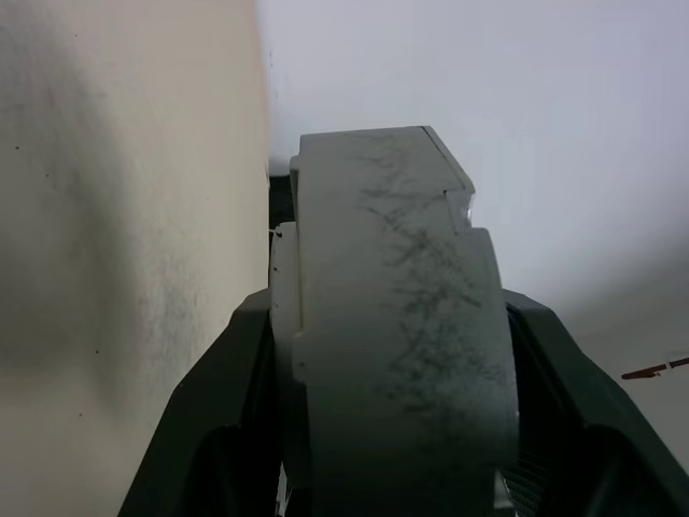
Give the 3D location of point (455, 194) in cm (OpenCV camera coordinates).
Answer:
(2.0, -1.2, 7.5)

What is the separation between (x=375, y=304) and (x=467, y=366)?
0.016m

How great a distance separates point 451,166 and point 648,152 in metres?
0.978

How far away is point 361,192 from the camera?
0.078 meters

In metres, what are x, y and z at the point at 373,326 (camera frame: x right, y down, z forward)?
(0.004, 0.010, 0.062)

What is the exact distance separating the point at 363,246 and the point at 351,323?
0.014 meters

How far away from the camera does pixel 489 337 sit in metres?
0.062

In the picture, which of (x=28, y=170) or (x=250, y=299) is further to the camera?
(x=28, y=170)

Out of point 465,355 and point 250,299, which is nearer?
point 465,355

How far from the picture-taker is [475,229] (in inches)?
2.79

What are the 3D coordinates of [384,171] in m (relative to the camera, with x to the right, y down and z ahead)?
(0.008, -0.017, 0.082)

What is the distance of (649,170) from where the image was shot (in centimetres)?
86.7

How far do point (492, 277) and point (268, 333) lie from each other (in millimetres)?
38

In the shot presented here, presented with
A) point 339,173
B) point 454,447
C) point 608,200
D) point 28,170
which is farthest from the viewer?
point 608,200

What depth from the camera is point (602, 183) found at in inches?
34.71

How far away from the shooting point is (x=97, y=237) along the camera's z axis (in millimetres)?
130

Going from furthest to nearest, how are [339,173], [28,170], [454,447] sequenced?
[28,170] > [339,173] > [454,447]

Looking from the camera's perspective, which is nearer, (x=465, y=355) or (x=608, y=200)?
(x=465, y=355)

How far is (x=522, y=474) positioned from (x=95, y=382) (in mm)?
112

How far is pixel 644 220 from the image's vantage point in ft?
3.046

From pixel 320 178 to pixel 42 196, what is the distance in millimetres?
77

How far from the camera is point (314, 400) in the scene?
0.197ft

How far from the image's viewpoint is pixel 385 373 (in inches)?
2.37
